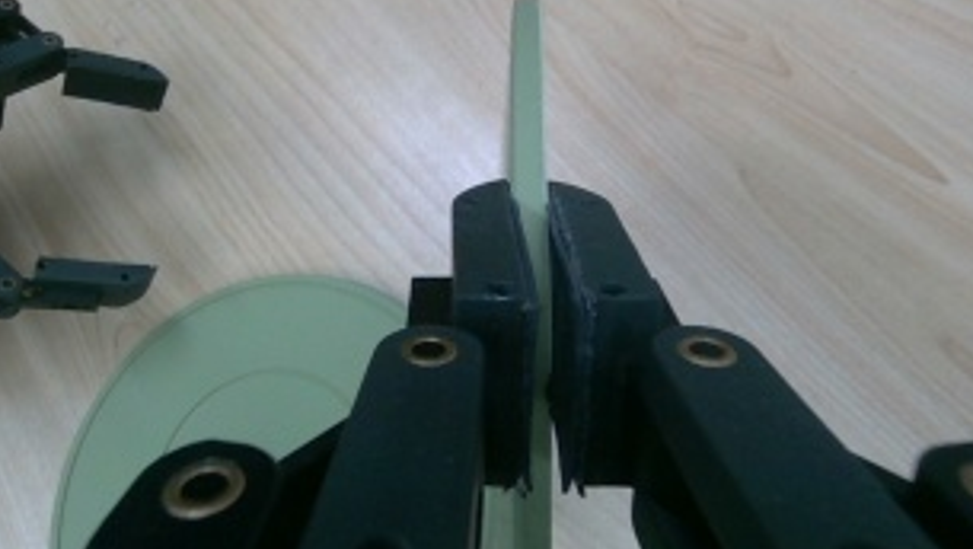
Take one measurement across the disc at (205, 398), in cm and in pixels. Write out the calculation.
True size ≈ 13.6 cm
Endpoints: (65, 476), (389, 297)
Size in the image = √((389 − 65)² + (476 − 297)²) = 370 px
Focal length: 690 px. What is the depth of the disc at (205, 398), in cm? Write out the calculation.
Depth = focal length × true size ÷ size in the image = 690 × 13.6 ÷ 370 = 25.4 cm
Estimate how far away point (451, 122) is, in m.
0.311
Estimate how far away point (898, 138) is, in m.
0.277
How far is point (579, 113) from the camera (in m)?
0.304
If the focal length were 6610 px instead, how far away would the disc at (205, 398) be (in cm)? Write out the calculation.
Depth = focal length × true size ÷ size in the image = 6610 × 13.6 ÷ 370 = 243.0 cm
